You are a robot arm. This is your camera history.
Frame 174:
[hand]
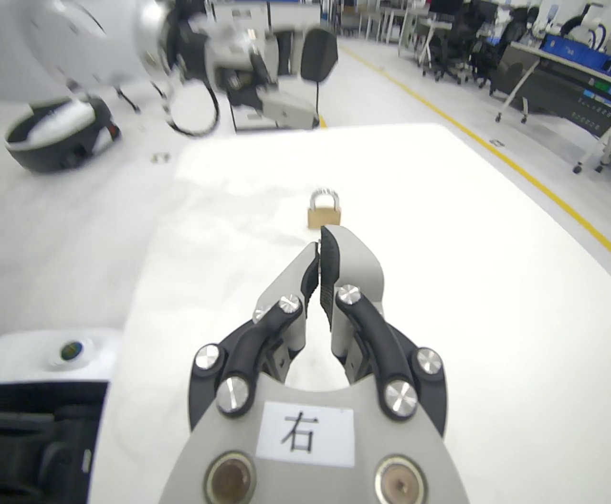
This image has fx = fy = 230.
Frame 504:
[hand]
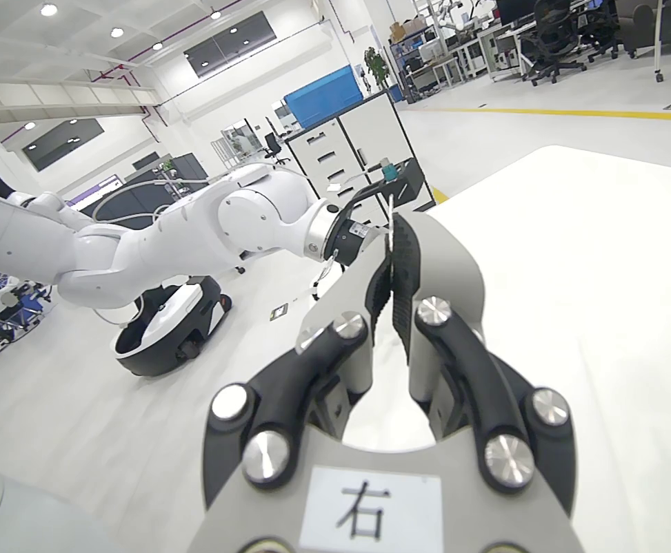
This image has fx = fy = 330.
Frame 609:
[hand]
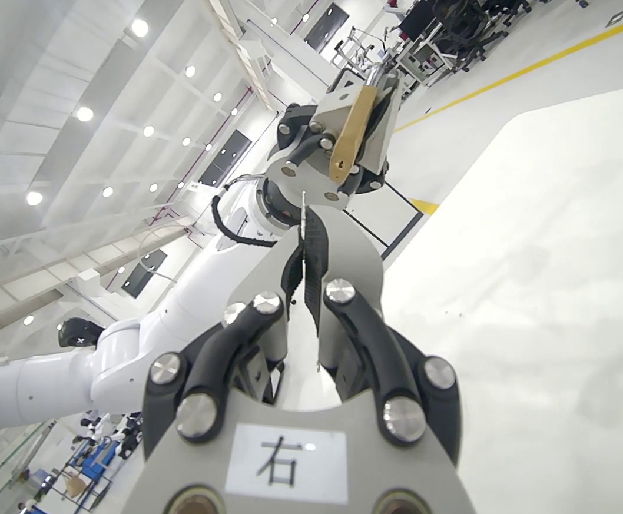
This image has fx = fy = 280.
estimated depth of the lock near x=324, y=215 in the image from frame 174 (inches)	12
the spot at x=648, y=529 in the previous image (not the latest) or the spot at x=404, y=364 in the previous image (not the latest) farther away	spot at x=404, y=364 in the previous image (not the latest)
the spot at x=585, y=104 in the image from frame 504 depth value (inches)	96
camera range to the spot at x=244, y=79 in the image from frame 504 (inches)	246
